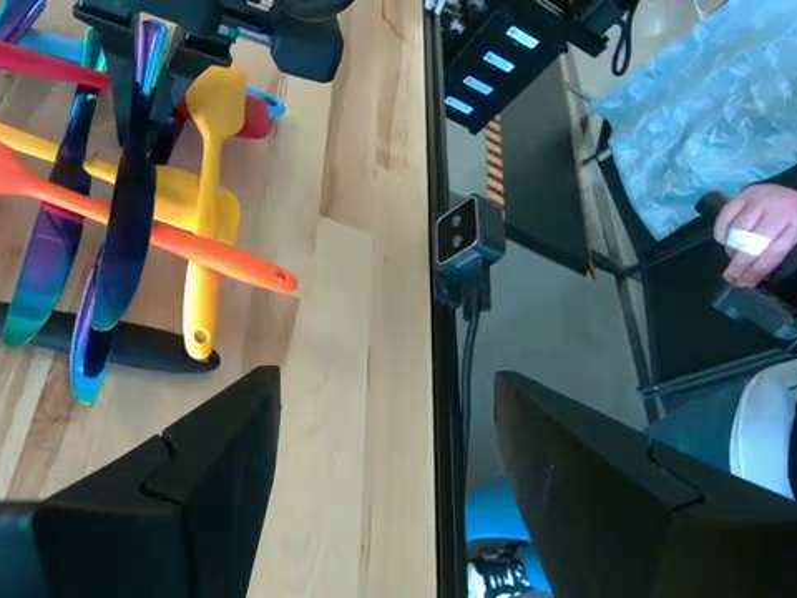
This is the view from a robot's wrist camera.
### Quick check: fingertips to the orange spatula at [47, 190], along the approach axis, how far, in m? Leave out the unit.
0.163

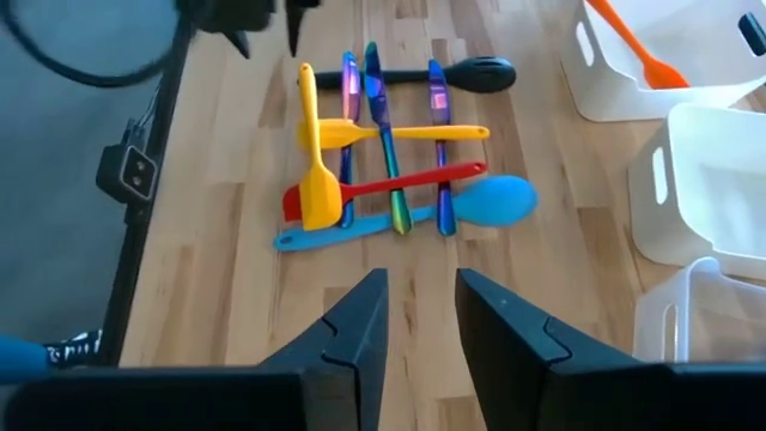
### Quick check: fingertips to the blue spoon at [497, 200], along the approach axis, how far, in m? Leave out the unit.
0.288

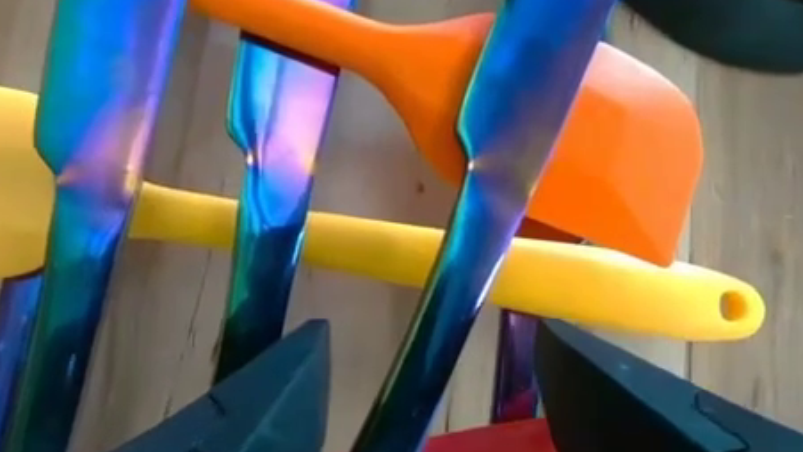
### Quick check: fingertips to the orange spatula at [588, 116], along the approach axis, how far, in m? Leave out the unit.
0.020

